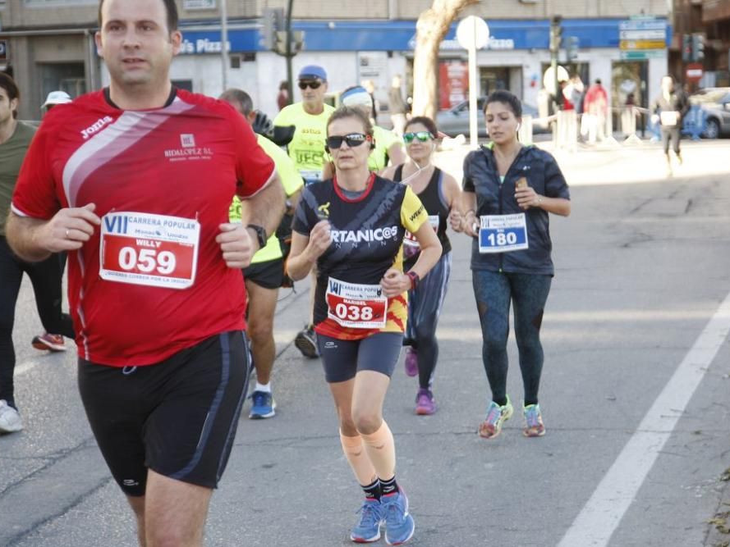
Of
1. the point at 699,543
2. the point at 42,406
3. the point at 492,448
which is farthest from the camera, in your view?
the point at 42,406

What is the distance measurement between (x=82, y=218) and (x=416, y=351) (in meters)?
4.75

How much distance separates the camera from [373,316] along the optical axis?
18.7ft

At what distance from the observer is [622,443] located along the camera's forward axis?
701 centimetres

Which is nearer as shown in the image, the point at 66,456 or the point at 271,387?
the point at 66,456

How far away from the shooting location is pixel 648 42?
49.9 meters

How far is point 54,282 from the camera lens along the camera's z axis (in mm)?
8244

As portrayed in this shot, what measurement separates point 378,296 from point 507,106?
1.82 meters

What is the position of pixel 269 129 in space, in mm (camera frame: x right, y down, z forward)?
(-594, -896, 8287)

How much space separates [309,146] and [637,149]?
2467cm

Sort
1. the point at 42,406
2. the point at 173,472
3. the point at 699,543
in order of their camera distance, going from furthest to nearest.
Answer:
the point at 42,406
the point at 699,543
the point at 173,472

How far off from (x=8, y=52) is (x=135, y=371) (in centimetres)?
4727

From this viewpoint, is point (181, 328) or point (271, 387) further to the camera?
point (271, 387)

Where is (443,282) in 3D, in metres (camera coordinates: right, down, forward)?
(0.47, 0.05, 7.91)

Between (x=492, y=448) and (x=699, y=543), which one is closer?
(x=699, y=543)

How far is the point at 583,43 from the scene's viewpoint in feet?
167

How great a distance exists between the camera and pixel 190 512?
3.65m

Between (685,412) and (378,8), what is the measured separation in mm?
42500

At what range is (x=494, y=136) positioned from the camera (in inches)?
280

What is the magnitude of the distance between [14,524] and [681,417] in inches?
146

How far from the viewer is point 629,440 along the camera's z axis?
7046 mm

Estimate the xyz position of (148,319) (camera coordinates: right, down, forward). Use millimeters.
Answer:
(-601, 128, 3687)

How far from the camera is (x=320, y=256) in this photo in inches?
230
